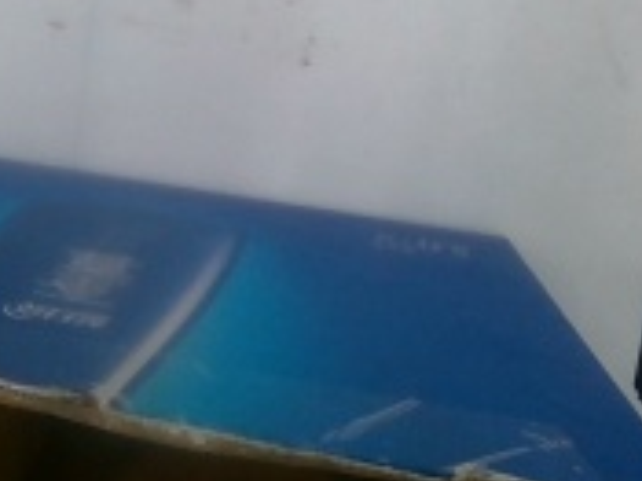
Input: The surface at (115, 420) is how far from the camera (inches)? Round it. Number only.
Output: 5
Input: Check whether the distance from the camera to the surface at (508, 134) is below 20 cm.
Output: Nope
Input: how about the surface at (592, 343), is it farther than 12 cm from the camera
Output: Yep
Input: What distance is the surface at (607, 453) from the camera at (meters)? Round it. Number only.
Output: 0.15
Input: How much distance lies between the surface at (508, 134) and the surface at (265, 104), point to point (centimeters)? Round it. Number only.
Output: 8
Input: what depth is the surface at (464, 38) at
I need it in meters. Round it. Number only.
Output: 0.27
